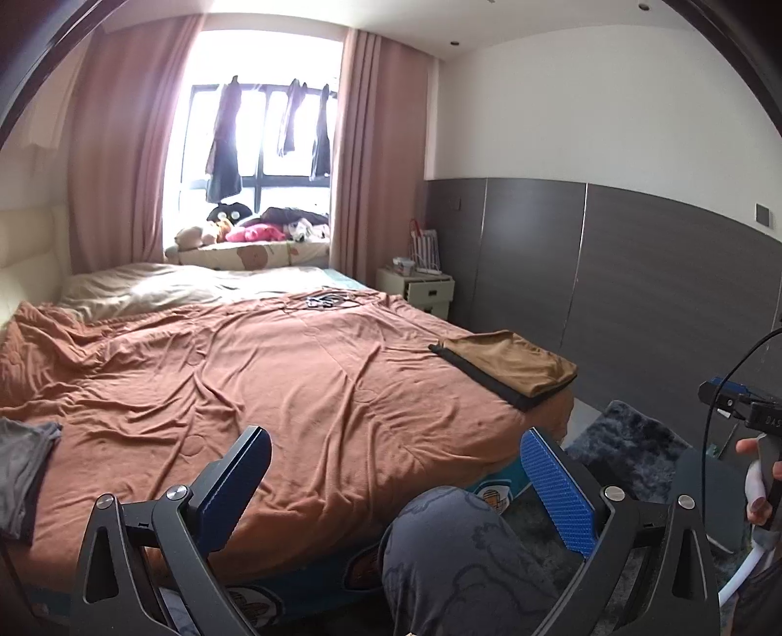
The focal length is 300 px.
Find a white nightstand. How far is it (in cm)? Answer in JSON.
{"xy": [430, 292], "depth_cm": 193.3}
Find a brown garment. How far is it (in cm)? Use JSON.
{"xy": [531, 370], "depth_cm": 67.9}
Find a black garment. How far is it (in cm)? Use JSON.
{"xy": [321, 147], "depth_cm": 190.7}
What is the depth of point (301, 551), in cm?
31.1
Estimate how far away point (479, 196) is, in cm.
169.5
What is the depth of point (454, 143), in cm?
173.3
